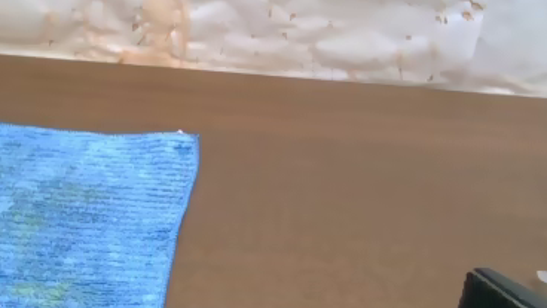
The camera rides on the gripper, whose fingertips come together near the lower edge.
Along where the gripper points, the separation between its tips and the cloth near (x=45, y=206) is 22.6 cm.
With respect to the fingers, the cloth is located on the left.
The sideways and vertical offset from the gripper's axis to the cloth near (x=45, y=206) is 14.8 cm left and 15.0 cm down.
